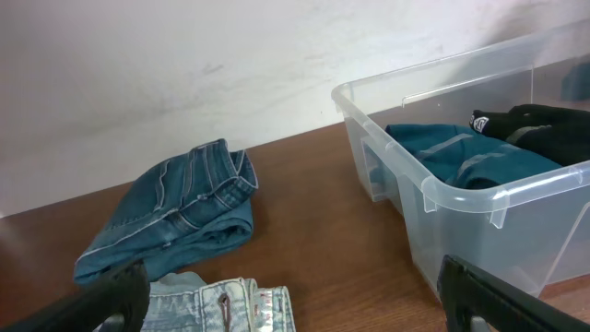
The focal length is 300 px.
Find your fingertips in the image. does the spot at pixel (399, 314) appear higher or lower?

lower

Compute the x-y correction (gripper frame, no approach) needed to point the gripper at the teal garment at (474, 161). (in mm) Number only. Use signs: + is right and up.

(166, -45)

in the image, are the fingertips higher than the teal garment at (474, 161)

no

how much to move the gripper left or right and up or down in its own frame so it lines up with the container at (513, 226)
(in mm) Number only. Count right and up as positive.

(135, -41)

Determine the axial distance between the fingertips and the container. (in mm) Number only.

78

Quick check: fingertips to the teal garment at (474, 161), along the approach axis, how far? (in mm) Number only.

180

